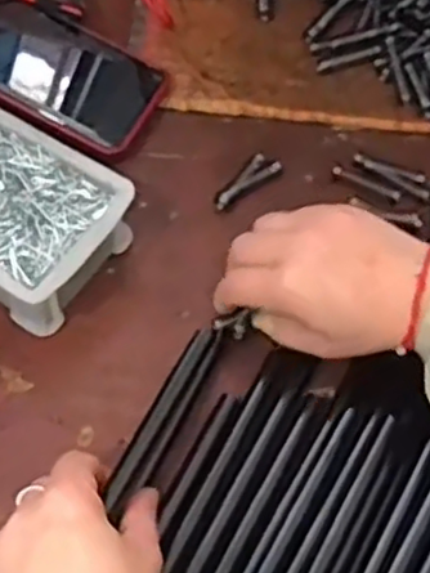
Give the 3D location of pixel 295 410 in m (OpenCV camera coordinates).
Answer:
(0.046, 0.070, 0.475)

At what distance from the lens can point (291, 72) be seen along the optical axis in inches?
23.47

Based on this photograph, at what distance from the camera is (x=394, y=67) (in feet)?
1.921

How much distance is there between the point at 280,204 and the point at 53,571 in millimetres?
283

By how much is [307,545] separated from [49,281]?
0.650 ft

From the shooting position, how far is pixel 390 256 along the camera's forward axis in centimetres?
43.6

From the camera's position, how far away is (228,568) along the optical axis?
1.402 feet

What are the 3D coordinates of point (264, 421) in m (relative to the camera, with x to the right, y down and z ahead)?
(0.028, 0.077, 0.474)

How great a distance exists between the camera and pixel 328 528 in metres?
0.442

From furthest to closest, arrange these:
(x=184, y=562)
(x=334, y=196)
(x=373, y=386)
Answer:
(x=334, y=196) > (x=373, y=386) > (x=184, y=562)

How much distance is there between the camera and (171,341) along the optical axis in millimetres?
496

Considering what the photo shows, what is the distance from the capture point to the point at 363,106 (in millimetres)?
587

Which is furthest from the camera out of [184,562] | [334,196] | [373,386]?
[334,196]

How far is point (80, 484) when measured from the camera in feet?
1.269

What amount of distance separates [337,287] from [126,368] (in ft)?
0.450

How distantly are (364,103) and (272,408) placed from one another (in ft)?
0.768

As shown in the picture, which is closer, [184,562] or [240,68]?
[184,562]

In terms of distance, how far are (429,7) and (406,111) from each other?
0.243 feet

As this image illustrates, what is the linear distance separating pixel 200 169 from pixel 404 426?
0.213 meters

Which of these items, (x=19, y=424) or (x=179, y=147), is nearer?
(x=19, y=424)

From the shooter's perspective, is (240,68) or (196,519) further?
(240,68)

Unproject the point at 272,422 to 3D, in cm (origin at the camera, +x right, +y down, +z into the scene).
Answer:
(3.2, 7.7, 47.3)

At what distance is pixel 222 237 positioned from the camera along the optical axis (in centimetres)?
53.4
